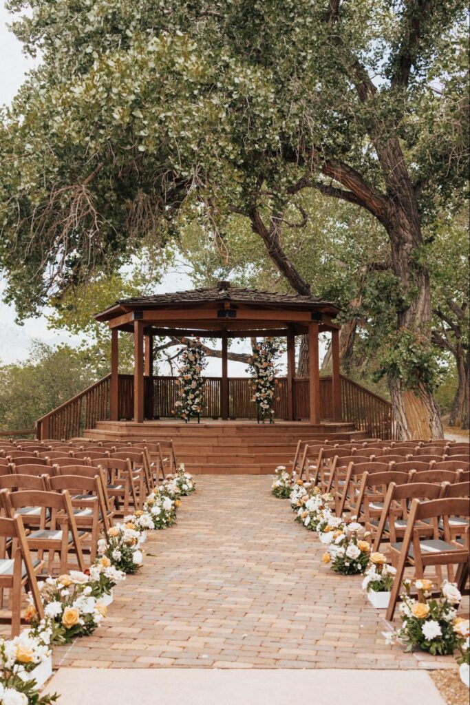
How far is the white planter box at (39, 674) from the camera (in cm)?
406.2
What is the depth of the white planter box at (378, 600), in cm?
568.4
